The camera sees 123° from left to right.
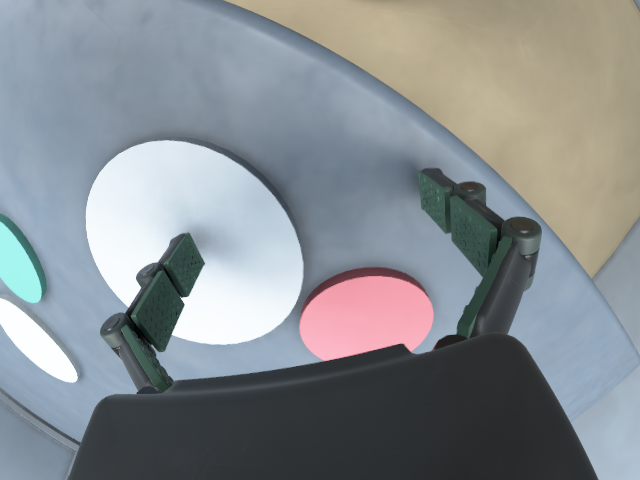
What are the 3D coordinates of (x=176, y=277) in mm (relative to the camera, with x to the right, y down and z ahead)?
(-76, 20, 145)

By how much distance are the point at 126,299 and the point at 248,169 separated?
0.170m

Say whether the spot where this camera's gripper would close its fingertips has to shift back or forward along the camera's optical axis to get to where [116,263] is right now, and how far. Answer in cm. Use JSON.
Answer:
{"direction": "forward", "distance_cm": 3.2}

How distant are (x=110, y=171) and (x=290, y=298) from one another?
15.8cm

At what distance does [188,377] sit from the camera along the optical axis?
0.985 feet

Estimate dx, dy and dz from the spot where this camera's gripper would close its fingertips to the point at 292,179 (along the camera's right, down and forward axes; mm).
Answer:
(-7, -25, 10)

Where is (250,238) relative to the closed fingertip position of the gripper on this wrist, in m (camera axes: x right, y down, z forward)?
(-0.035, 0.011, 0.019)

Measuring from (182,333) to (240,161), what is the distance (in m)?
0.170

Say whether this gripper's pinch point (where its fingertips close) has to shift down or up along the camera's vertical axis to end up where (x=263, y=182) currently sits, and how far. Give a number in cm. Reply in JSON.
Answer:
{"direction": "up", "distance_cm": 2.2}

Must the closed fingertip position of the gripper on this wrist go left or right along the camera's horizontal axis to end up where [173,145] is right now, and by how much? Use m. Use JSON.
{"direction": "left", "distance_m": 0.078}

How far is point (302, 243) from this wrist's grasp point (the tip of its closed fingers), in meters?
0.036

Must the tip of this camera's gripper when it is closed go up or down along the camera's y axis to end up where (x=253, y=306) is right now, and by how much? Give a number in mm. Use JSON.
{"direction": "down", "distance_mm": 63}

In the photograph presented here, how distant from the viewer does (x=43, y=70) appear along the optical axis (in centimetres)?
12.7

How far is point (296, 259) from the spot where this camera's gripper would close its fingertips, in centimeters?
3.7

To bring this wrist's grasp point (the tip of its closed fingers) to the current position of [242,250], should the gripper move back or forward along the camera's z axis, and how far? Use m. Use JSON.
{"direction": "forward", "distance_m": 0.024}

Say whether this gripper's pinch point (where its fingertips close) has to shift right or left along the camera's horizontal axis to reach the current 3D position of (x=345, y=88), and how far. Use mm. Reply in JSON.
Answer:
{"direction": "right", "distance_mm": 24}

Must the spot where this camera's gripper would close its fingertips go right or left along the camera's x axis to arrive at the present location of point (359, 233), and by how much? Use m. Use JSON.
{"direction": "right", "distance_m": 0.036}

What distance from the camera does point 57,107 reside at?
14.5 cm

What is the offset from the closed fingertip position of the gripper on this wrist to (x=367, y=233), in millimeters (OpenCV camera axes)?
(41, 8, 29)

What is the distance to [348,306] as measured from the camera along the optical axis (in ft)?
0.716
